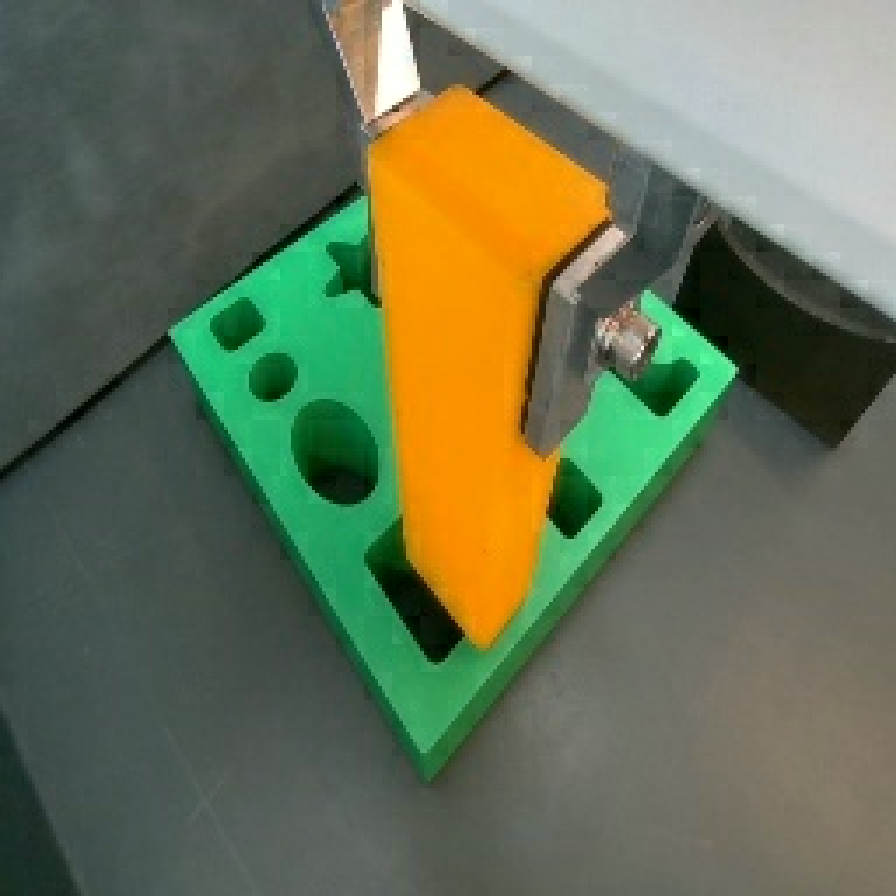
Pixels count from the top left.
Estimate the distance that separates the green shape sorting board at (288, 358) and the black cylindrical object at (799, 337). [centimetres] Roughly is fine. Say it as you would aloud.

twenty-nine centimetres

